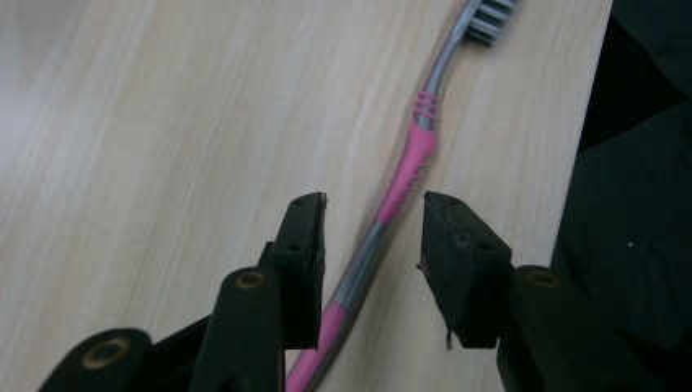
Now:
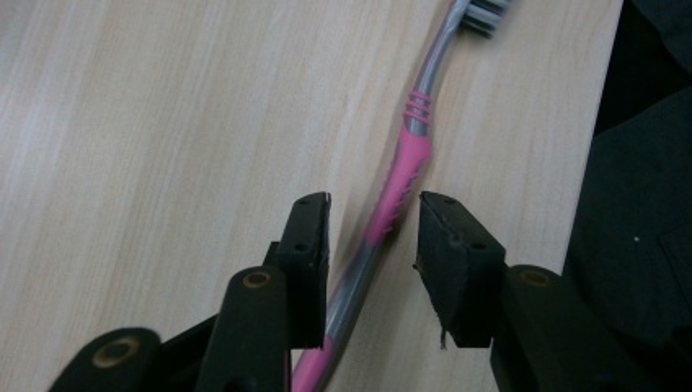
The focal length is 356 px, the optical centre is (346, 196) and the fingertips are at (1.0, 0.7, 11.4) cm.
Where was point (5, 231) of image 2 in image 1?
[42, 228]
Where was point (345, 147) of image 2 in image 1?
[360, 141]
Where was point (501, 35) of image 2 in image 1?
[501, 45]
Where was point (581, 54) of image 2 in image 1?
[572, 63]
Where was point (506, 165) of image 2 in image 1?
[504, 159]
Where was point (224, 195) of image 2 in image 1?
[249, 181]
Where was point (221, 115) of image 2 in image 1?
[249, 109]
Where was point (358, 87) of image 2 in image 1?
[373, 88]
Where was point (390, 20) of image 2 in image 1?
[403, 30]
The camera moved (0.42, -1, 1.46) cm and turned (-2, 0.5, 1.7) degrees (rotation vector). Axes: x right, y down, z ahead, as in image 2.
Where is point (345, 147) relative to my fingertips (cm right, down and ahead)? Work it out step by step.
Match in image 1: (360, 141)
Lens distortion: small
Corrected for the turn = (360, 141) rotated by (2, -0.5, -1.7) degrees = (355, 128)
Shift in y = 128 - 147 = -19 px
Pixels from centre = 128 - 196 = -68 px
Depth = (focal length × move down - pixels from centre × move ahead) / shift = (356 × (-1) - (-68) × 1.46) / (-19) = (-356 - (-99.28)) / (-19) = -256.72 / (-19) = 13.5 cm
Right of the camera = (x - centre x) × depth / focal length = (345 - 346) × 13.5 / 356 = 0.0 cm
Down from the camera = (y - centre y) × depth / focal length = (147 - 196) × 13.5 / 356 = -1.9 cm
Offset = (right, down, depth) - fingertips = (0.0, -1.9, 13.5) - (1.0, 0.7, 11.4) = (-1.0, -2.6, 2.1) cm
Between the fingers? no
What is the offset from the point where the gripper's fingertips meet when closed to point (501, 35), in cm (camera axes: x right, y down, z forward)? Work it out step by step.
Match in image 1: (501, 45)
Lens distortion: small
Corrected for the turn = (501, 45) rotated by (2, -0.5, -1.7) degrees = (495, 26)
Shift in y = 26 - 35 = -9 px, too small to triangulate
Depth by eye ≈ 12.3 cm
Right of the camera = (x - centre x) × depth / focal length = (501 - 346) × 12.3 / 356 = 5.4 cm
Down from the camera = (y - centre y) × depth / focal length = (35 - 196) × 12.3 / 356 = -5.6 cm
Offset = (right, down, depth) - fingertips = (5.4, -5.6, 12.3) - (1.0, 0.7, 11.4) = (4.4, -6.3, 0.9) cm
Between the fingers? no
